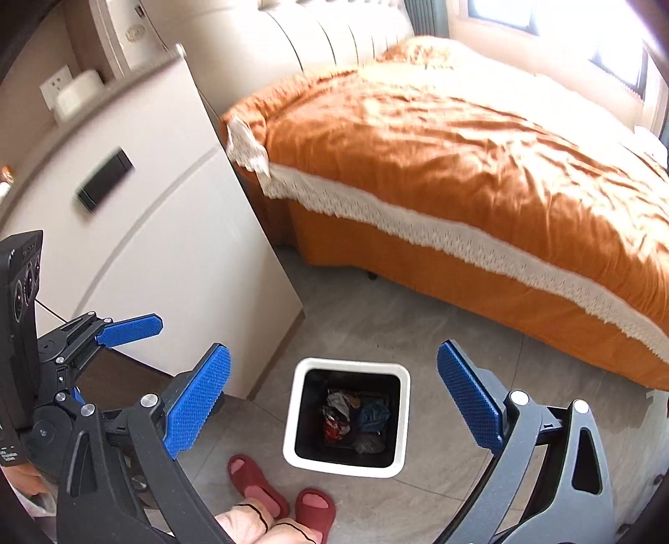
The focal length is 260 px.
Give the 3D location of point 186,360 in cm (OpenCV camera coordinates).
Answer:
(-27.3, 15.9, 40.1)

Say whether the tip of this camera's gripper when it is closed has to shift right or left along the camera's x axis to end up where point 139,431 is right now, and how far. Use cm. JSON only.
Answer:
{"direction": "left", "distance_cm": 5.7}

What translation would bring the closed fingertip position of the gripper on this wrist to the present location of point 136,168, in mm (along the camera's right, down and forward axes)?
(-237, -164, 90)

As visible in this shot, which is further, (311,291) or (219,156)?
(311,291)

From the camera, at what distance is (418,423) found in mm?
610

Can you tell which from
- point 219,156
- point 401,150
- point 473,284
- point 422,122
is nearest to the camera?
point 219,156

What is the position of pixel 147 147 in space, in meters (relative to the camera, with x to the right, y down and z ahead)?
(-0.225, -0.155, 0.221)

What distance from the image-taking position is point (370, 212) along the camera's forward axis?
0.510 m

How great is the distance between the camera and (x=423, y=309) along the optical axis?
0.801 metres

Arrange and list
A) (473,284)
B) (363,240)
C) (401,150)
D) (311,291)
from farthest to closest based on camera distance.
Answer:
(311,291)
(363,240)
(473,284)
(401,150)

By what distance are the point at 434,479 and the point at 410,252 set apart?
635 mm

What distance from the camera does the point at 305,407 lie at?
1.511 ft

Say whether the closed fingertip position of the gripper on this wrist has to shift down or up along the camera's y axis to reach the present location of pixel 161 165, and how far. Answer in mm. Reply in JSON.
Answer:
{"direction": "up", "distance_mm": 176}

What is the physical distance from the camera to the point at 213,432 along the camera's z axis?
2.160 ft

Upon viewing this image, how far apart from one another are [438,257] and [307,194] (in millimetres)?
321

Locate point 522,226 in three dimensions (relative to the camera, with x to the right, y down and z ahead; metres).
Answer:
(0.322, -0.083, 0.345)

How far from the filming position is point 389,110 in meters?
0.514

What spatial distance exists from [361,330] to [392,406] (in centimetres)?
29.8

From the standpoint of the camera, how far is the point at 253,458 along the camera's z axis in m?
0.606

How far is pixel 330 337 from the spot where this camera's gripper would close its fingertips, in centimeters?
68.9

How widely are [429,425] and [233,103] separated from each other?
3.250 feet

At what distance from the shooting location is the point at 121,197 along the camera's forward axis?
0.709 feet

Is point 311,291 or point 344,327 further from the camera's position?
point 311,291

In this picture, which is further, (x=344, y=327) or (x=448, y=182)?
(x=344, y=327)

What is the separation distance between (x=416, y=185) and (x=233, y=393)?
0.631 meters

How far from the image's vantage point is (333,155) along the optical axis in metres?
0.466

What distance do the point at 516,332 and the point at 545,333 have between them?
0.189 meters
